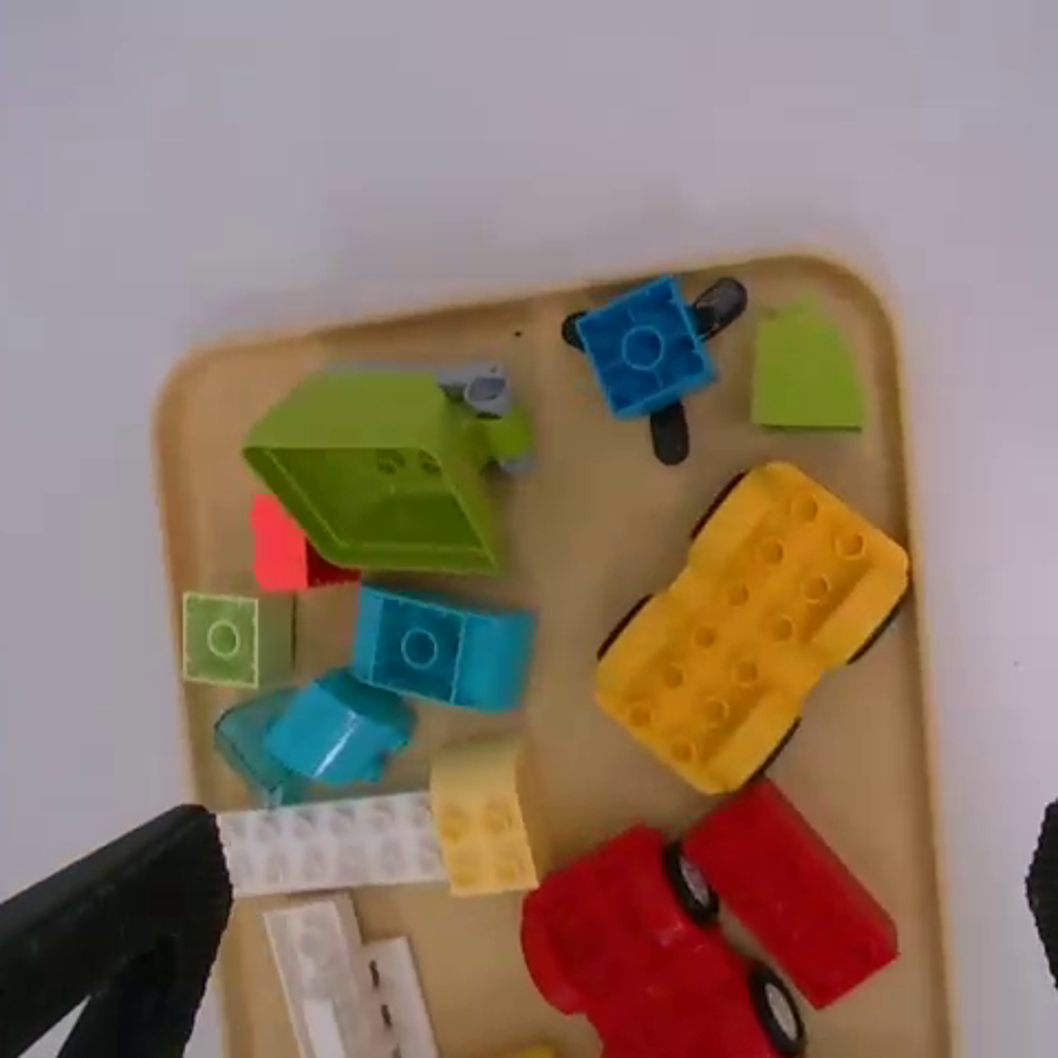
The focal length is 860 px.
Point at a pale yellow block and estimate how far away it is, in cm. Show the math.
Location: (490, 818)
Edges: (474, 741), (502, 891)
Apparent span = √((502 - 474)² + (891 - 741)²) = 153 px
Physical span ≈ 5.0 cm
Depth = focal length · physical span / apparent span = 860 · 5.0 / 153 = 28.1 cm
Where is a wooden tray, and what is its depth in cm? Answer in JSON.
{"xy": [922, 772], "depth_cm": 26.8}
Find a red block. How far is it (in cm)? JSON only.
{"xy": [794, 893], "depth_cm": 26.0}
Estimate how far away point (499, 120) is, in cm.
29.6
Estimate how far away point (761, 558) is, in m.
0.25
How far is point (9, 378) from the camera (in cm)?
35.9
